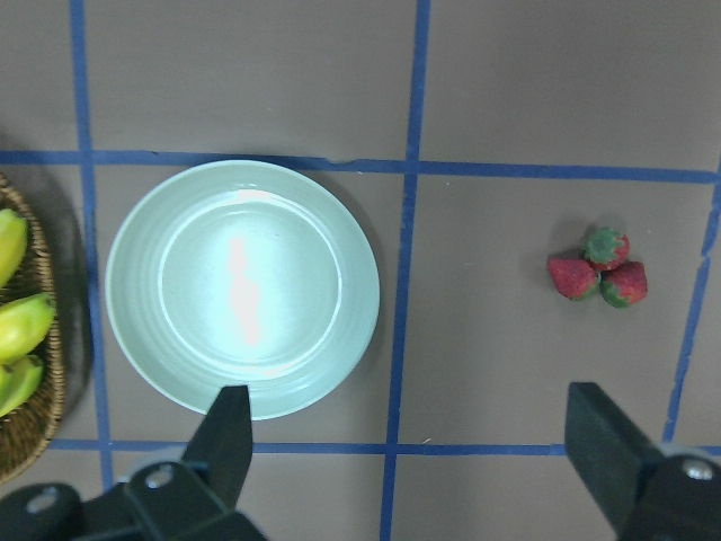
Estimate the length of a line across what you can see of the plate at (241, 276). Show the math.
Physical size: about 19.7 cm
Edges: (107, 272), (378, 305)
Apparent size = sqrt((378 - 107)^2 + (305 - 272)^2) = 273 px
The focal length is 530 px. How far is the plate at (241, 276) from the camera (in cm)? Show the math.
Distance from the camera = focal length * physical size / apparent size = 530 * 19.7 / 273 = 38.2 cm
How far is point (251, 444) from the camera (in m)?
0.147
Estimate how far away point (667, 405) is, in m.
0.447
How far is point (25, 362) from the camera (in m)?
0.367
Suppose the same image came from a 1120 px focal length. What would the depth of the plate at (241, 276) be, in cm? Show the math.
Distance from the camera = focal length * physical size / apparent size = 1120 * 19.7 / 273 = 80.8 cm
